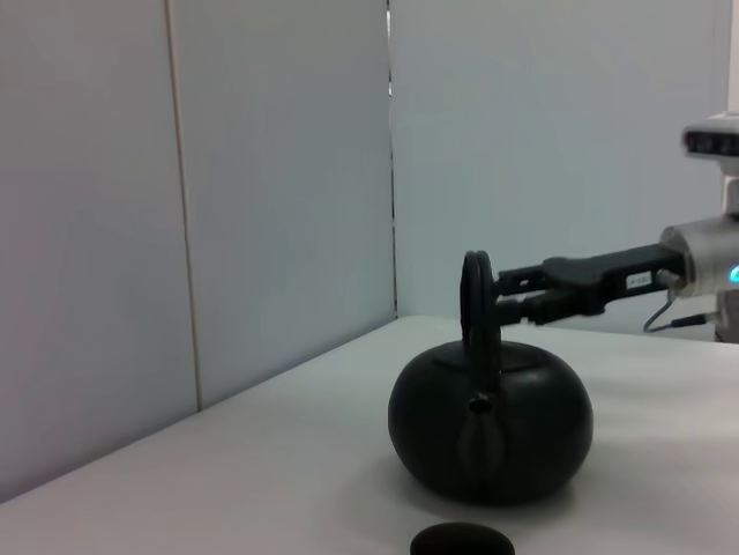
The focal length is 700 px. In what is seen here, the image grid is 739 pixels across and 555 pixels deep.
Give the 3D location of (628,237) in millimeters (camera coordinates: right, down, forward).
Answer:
(313, -50, 831)

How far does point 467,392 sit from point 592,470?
0.132 m

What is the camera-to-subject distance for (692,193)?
0.792 meters

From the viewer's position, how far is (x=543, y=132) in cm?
85.1

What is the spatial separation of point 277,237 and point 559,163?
35.9 centimetres

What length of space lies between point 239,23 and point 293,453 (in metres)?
0.397

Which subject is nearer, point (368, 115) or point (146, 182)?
point (146, 182)

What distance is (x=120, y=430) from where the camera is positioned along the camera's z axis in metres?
0.568

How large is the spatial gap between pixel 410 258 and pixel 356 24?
0.307m

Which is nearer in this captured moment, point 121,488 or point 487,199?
point 121,488

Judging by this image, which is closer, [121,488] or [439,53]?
[121,488]

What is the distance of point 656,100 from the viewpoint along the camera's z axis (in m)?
0.789

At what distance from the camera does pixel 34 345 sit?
1.634 feet

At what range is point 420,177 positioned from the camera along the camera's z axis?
3.054ft

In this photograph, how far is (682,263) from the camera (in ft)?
1.554

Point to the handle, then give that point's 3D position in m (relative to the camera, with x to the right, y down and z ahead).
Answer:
(479,303), at (0.072, 0.014, 0.428)

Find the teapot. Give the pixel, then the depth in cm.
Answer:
(491,422), 37.7 cm

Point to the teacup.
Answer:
(462, 539)

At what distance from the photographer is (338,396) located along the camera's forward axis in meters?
0.661

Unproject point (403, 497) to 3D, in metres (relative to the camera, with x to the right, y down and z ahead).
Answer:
(0.027, 0.142, 0.461)
